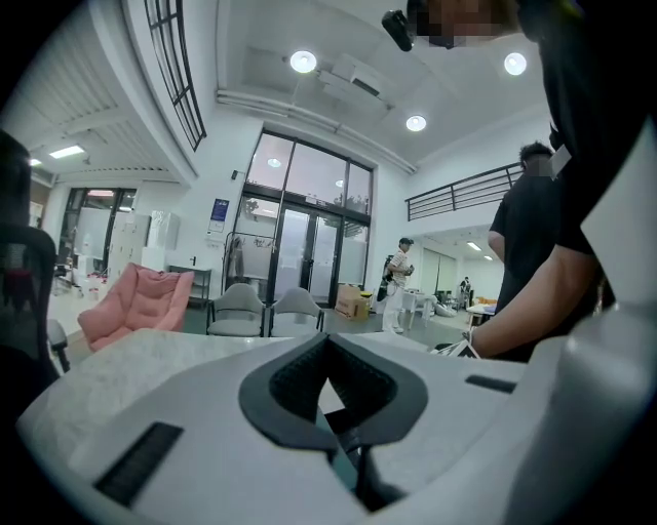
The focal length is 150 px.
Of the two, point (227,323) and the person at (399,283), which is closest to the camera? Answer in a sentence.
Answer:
Point (227,323) is nearer.
